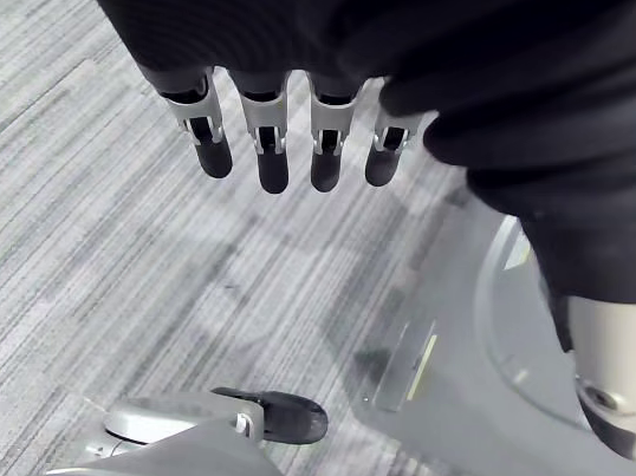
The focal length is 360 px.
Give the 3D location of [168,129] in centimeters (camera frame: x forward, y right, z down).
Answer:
(66.5, -27.2, -19.8)

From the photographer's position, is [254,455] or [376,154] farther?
[254,455]

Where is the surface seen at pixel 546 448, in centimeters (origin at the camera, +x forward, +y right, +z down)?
(23.5, 15.6, 14.4)

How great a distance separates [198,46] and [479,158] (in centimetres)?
6.2

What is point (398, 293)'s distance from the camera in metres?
0.63

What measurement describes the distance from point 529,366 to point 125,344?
0.53 metres

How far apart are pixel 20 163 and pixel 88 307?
276 millimetres

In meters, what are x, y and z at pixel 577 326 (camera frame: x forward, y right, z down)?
(0.075, 0.057, 0.019)

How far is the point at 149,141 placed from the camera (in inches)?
25.72

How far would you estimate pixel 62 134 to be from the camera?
25.16 inches

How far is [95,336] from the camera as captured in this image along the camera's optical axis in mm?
550

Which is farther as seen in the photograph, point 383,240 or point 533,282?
point 383,240

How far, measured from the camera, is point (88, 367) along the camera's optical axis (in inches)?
21.12

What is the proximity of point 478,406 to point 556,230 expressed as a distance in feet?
1.10

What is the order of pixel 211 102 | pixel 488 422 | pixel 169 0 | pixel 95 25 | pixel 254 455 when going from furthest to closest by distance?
pixel 95 25
pixel 488 422
pixel 254 455
pixel 211 102
pixel 169 0

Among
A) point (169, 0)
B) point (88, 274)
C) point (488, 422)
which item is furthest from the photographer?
point (88, 274)

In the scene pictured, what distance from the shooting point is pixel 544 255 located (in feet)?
0.21

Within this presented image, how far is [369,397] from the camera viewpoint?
1.865ft

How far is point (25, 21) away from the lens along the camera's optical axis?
0.70 metres

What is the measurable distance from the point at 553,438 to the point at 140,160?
0.68 meters

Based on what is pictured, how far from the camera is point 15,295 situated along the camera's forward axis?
554mm

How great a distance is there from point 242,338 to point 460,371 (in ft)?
1.09

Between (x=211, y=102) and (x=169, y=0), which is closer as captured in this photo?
(x=169, y=0)
